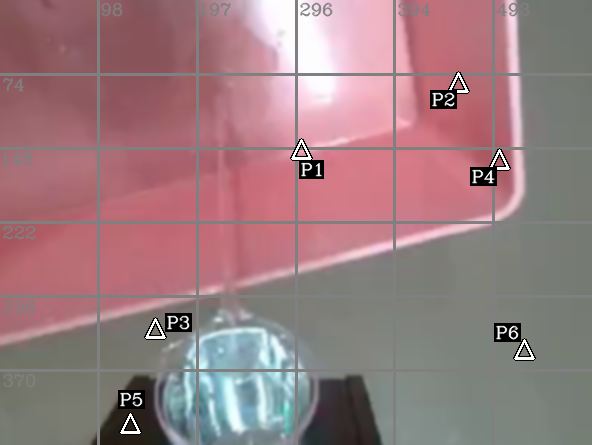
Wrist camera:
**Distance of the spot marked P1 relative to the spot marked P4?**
11.7 cm

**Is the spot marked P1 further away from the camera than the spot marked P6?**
no

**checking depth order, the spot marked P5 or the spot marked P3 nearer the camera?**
the spot marked P5

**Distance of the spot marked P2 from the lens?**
25.2 cm

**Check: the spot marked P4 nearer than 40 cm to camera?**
yes

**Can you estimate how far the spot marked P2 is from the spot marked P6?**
23.3 cm

